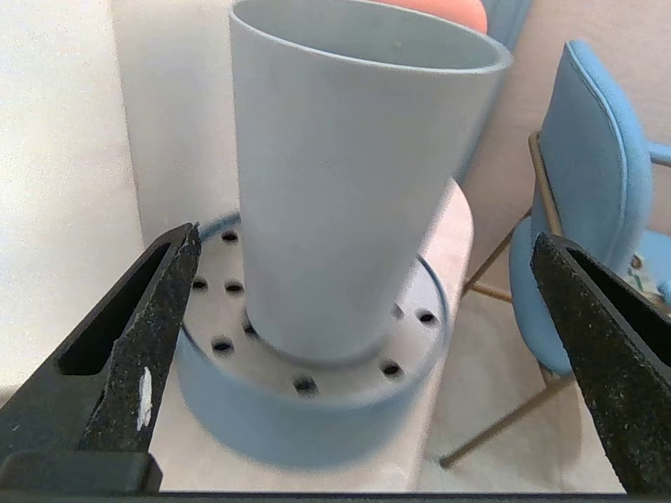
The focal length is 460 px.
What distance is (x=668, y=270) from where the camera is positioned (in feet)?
3.420

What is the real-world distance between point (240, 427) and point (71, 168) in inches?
4.64

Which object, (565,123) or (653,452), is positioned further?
(565,123)

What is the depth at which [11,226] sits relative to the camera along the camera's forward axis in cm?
15.3

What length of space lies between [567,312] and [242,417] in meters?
0.129

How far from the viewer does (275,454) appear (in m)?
0.190

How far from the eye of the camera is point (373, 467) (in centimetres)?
19.9

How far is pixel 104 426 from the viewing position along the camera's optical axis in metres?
0.072

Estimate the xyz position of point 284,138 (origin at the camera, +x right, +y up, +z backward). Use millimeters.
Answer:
(-14, 32, -127)

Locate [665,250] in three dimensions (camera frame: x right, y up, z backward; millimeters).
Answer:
(799, 2, -1104)

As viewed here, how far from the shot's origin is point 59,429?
2.61 inches

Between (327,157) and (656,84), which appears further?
(656,84)

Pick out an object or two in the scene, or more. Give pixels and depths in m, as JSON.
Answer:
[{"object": "cup", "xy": [354, 195], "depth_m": 0.132}]

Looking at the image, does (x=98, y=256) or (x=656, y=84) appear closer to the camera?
(x=98, y=256)

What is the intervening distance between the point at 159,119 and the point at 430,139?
0.102m

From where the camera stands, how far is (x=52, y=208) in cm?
15.5

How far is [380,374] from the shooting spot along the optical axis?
181mm

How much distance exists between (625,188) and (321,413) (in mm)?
602
